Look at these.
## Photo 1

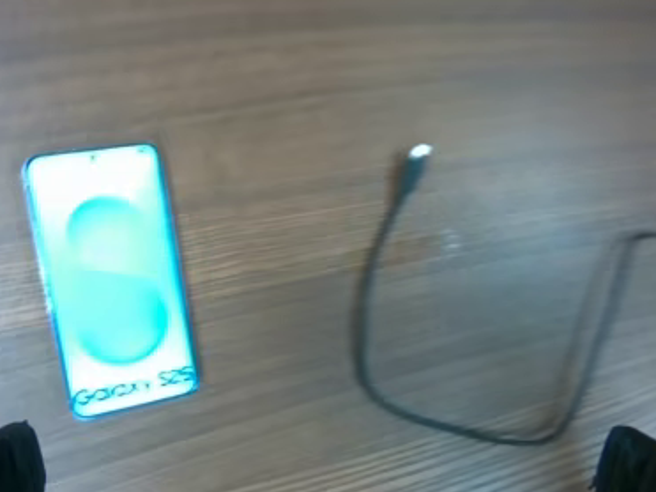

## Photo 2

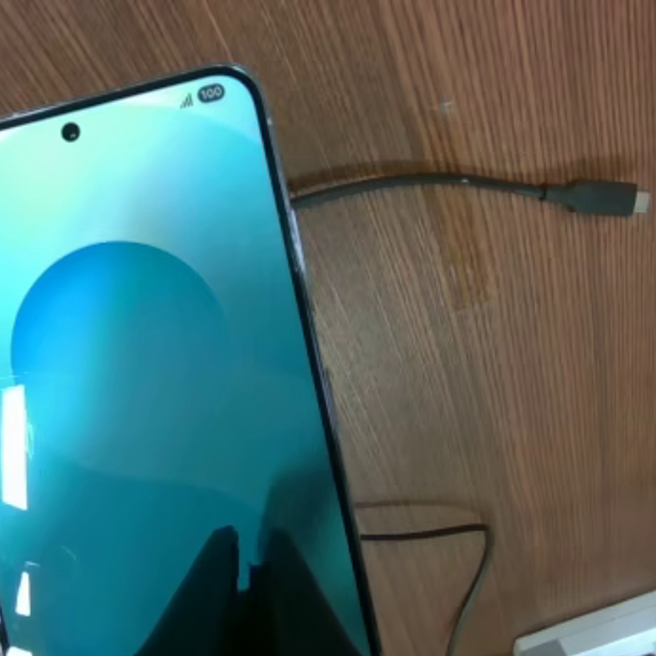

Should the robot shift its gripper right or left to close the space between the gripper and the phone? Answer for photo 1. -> left
